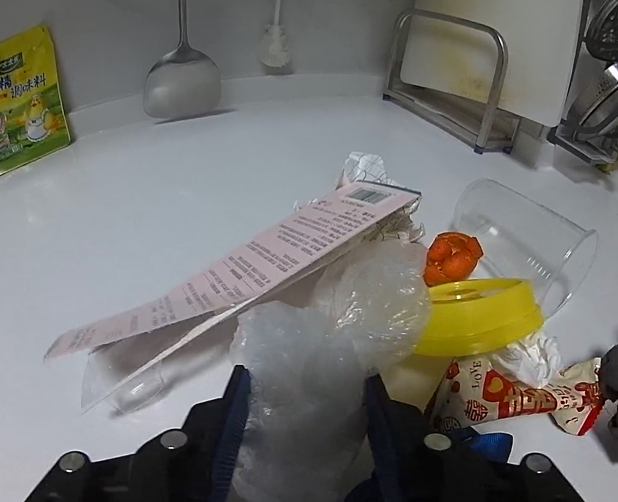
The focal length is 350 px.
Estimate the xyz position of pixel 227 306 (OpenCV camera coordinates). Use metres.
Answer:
(-0.032, 0.021, 0.133)

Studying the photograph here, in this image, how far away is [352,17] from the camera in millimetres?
438

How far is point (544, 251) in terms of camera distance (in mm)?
167

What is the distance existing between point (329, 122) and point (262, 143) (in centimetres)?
11.0

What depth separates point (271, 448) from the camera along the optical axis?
10.2 centimetres

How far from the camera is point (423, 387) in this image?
0.394 feet

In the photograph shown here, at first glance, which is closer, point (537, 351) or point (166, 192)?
point (537, 351)

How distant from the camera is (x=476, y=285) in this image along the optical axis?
140 mm

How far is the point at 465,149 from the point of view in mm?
405

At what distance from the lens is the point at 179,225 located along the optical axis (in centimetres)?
23.5

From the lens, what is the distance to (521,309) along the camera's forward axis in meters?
0.120

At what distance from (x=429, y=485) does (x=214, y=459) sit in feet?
0.162

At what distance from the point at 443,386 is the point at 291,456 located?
0.064 metres

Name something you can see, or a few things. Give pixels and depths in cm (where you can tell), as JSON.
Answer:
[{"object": "cutting-board rack", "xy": [453, 79], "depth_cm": 40.6}, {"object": "hanging spatula", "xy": [181, 79], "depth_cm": 34.5}, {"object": "yellow seasoning pouch", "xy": [20, 101]}, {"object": "pink printed paper pack", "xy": [249, 271], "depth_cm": 15.4}, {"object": "white counter", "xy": [79, 226], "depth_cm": 23.0}, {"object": "yellow lid", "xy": [476, 317], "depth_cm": 11.8}]

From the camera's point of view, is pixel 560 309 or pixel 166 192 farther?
pixel 166 192

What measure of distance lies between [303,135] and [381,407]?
0.337 meters

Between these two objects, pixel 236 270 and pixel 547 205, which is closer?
pixel 236 270

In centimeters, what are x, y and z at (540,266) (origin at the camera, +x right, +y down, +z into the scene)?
(13.1, 0.5, 16.6)
